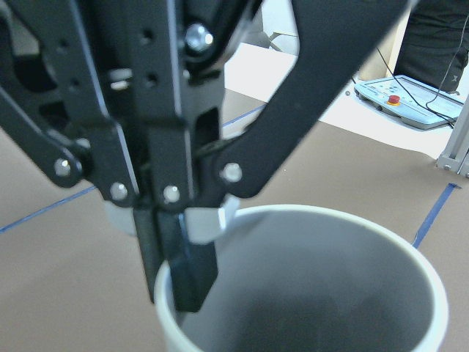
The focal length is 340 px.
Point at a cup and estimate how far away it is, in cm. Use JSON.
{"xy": [313, 279], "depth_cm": 14.6}
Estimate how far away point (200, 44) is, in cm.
8.6
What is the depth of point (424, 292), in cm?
10.4
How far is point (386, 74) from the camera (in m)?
1.14
